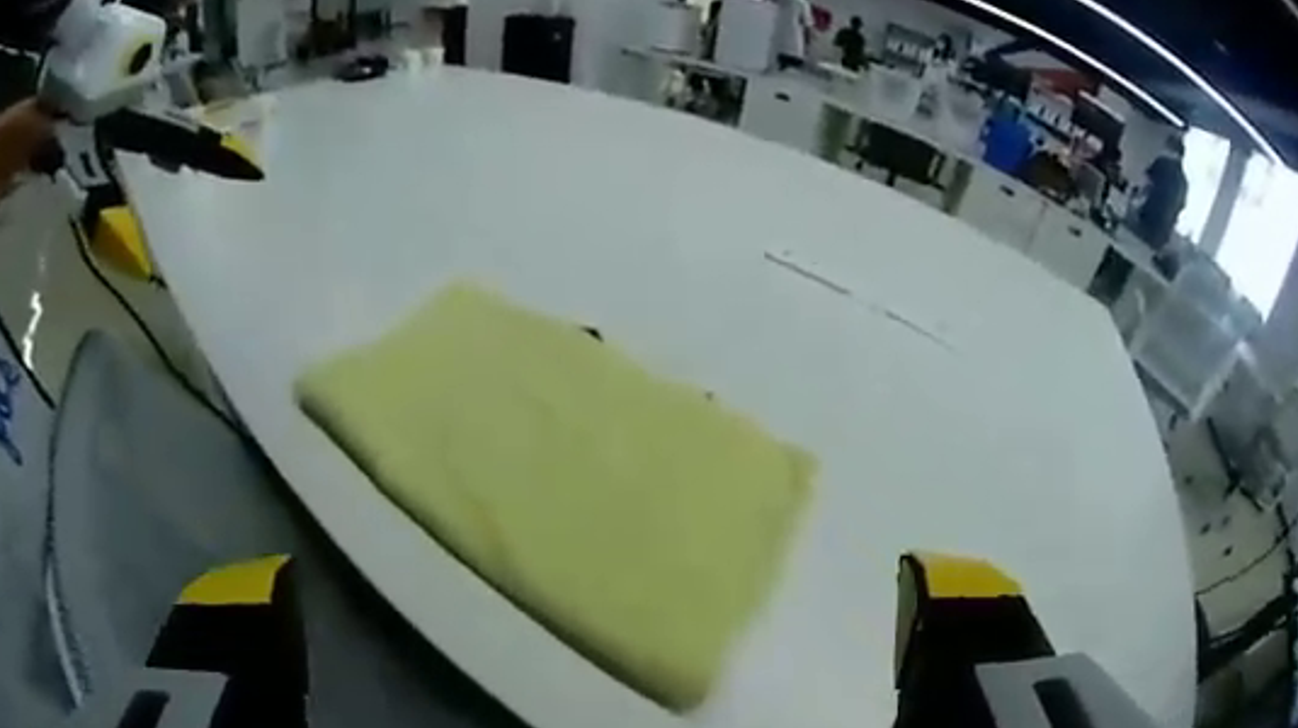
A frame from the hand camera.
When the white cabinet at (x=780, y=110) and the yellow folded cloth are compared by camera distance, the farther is the white cabinet.
